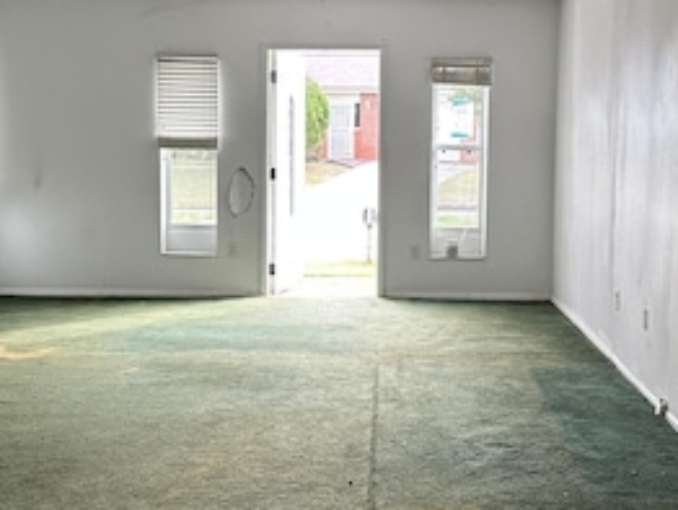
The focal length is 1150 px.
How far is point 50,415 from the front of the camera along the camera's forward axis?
5205 millimetres

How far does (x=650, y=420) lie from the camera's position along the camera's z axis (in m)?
5.15

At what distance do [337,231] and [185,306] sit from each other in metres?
4.97

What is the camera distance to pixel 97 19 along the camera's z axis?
8.42 meters

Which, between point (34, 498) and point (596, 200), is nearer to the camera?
point (34, 498)

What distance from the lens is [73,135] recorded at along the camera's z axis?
8534mm

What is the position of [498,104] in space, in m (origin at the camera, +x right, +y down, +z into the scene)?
(1.18, -1.11, 8.44)

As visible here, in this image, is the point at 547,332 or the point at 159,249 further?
the point at 159,249

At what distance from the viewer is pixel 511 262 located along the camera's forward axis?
8.58 meters

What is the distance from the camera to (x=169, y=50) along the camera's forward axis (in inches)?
332

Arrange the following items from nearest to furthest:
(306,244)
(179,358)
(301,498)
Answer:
(301,498) → (179,358) → (306,244)

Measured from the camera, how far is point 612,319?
6.43m

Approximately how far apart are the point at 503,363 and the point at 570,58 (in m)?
2.54

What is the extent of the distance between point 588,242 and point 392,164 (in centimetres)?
189

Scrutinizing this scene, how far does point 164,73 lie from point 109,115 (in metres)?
0.50

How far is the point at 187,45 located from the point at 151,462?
4.60 meters

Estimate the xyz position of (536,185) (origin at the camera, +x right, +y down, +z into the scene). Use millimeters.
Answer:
(1471, -520, 8495)

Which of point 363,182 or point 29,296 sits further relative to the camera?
point 363,182

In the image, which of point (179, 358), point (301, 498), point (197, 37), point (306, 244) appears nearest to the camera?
point (301, 498)

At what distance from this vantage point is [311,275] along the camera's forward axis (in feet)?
33.2

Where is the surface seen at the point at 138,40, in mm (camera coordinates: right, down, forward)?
(-1461, -1570, 8425)

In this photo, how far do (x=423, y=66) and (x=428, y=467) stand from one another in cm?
456

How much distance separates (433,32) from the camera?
8379 mm
